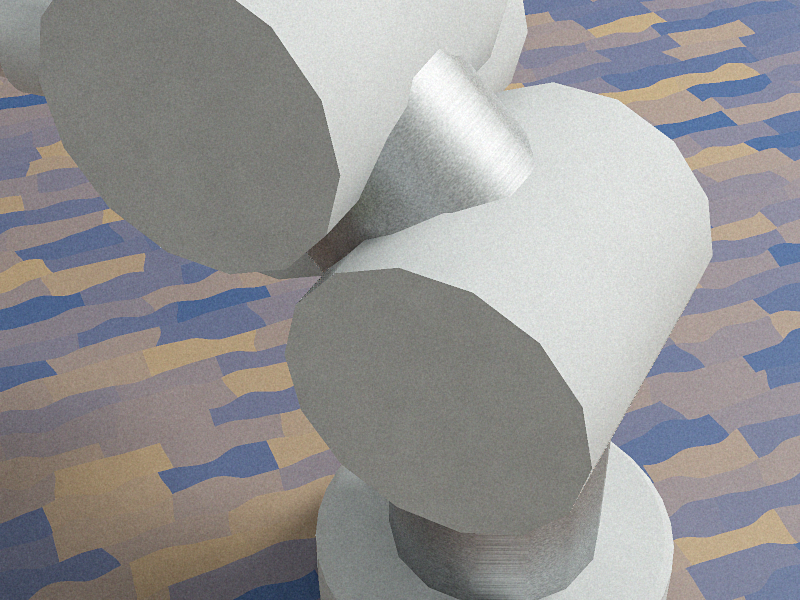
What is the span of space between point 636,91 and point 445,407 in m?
0.48

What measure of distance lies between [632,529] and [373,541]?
0.340 ft

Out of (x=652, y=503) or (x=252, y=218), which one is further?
(x=652, y=503)

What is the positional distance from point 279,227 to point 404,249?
0.04 m

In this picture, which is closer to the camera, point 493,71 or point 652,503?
point 493,71

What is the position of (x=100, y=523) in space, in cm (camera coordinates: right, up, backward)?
(-13.0, -9.7, -60.6)

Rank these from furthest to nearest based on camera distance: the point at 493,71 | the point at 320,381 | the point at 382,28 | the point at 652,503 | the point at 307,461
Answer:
the point at 307,461 > the point at 652,503 > the point at 493,71 > the point at 320,381 > the point at 382,28

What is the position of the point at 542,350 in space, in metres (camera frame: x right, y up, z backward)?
(0.042, -0.015, -0.408)

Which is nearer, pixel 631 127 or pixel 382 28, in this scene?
pixel 382 28

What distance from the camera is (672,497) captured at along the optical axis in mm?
617

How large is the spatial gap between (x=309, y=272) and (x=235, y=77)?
0.359 ft

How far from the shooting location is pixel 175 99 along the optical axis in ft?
1.37

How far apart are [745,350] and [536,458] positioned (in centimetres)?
28.6

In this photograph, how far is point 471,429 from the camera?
44.3 centimetres

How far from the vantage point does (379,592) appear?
534 millimetres

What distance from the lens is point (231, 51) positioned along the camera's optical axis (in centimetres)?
39.7

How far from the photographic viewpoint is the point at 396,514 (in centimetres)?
53.7

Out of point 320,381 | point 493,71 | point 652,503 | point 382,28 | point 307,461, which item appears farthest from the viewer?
point 307,461

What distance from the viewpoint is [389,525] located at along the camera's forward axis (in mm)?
559

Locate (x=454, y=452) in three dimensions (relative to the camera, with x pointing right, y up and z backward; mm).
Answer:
(18, -50, -453)

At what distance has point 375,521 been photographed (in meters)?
0.56

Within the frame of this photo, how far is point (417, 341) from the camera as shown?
0.43 meters

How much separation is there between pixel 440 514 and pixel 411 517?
4.8cm
